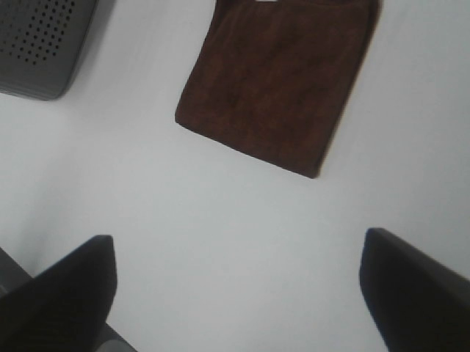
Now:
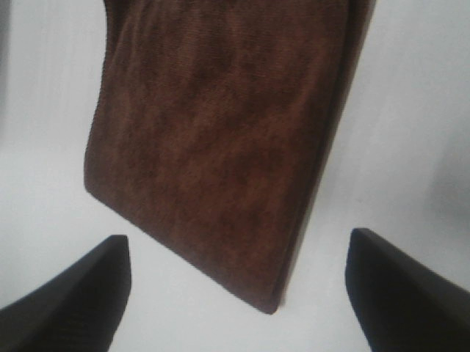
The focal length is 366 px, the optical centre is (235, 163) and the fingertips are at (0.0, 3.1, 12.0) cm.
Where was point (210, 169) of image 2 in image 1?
[279, 98]
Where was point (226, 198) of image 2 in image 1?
[288, 113]
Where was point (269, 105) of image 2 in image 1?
[321, 62]
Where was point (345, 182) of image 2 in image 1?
[361, 101]
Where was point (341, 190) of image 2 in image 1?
[359, 106]
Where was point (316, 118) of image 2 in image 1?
[350, 66]
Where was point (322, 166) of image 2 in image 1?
[349, 94]
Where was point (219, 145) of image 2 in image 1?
[287, 84]
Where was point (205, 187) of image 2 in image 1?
[274, 109]
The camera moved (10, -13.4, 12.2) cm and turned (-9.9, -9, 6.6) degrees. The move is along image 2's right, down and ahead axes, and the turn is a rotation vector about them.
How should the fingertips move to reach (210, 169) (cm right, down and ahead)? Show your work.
Match in image 1: (279, 98)
Lens distortion: small
With the camera's turn undone = (279, 98) rotated by (9.9, 9, -6.6) degrees = (330, 18)
Parallax in y = 18 − 169 = -151 px
Pixels from centre = 18 − 163 = -145 px
Depth = (focal length × move down − pixels from centre × move ahead) ÷ parallax = (366 × (-13.4) − (-145) × 12.2) ÷ (-151) = (-4904.4 − (-1769)) ÷ (-151) = -3135.4 ÷ (-151) = 20.8 cm
Right of the camera = (x − centre x) × depth ÷ focal length = (210 − 235) × 20.8 ÷ 366 = -1.4 cm
Down from the camera = (y − centre y) × depth ÷ focal length = (169 − 163) × 20.8 ÷ 366 = 0.3 cm
Offset = (right, down, depth) − fingertips = (-1.4, 0.3, 20.8) − (0.0, 3.1, 12.0) = (-1.4, -2.8, 8.8) cm
If I closed now, would that point be between the fingertips? no
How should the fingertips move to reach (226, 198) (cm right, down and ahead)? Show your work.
Match in image 1: (288, 113)
Lens distortion: small
With the camera's turn undone = (288, 113) rotated by (9.9, 9, -6.6) degrees = (342, 33)
Parallax in y = 33 − 198 = -165 px
Pixels from centre = 33 − 163 = -130 px
Depth = (focal length × move down − pixels from centre × move ahead) ÷ parallax = (366 × (-13.4) − (-130) × 12.2) ÷ (-165) = (-4904.4 − (-1586)) ÷ (-165) = -3318.4 ÷ (-165) = 20.1 cm
Right of the camera = (x − centre x) × depth ÷ focal length = (226 − 235) × 20.1 ÷ 366 = -0.5 cm
Down from the camera = (y − centre y) × depth ÷ focal length = (198 − 163) × 20.1 ÷ 366 = 1.9 cm
Offset = (right, down, depth) − fingertips = (-0.5, 1.9, 20.1) − (0.0, 3.1, 12.0) = (-0.5, -1.2, 8.1) cm
If I closed now, would that point be between the fingertips? no
